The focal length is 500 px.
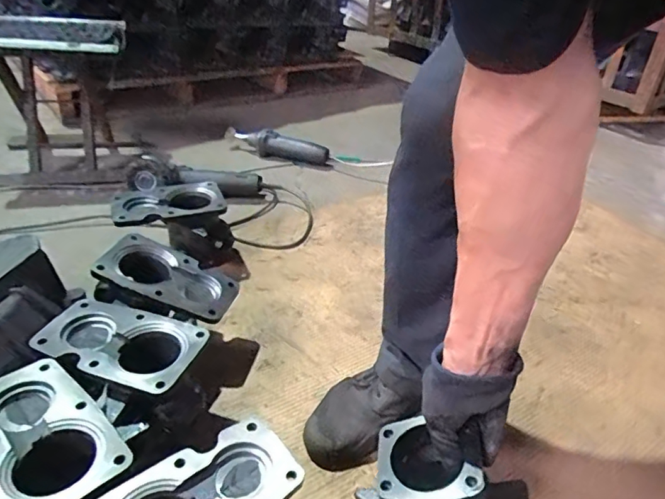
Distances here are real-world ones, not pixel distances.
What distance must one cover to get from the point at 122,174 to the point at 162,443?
74.2 centimetres

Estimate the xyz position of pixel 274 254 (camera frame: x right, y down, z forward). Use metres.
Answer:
(-0.113, 0.010, 0.991)

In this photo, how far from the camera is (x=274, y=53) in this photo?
5.524 feet

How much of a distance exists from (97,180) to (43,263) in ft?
1.77

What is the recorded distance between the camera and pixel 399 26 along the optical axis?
235.2 centimetres

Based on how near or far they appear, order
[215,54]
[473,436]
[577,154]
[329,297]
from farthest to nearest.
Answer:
[215,54], [329,297], [473,436], [577,154]

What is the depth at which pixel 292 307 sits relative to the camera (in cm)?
87.5

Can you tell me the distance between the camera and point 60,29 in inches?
42.91

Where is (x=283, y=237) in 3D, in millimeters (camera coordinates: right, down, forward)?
(-102, -26, 1061)

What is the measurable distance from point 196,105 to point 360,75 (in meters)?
0.64

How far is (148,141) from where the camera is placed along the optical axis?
1429mm

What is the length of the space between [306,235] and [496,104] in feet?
2.51

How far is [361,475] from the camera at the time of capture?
628 millimetres

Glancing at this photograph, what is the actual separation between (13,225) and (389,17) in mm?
2113

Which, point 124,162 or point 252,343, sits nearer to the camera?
point 252,343

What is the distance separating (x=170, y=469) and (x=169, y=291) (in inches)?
11.09

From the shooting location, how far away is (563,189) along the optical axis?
333 millimetres

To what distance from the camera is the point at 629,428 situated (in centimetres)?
70.8

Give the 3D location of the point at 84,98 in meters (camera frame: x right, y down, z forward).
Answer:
(-0.527, -0.322, 1.095)

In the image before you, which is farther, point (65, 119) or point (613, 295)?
point (65, 119)

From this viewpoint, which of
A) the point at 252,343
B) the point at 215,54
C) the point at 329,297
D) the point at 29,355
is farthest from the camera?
the point at 215,54

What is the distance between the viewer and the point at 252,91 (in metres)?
1.76

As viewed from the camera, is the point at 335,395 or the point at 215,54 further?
the point at 215,54
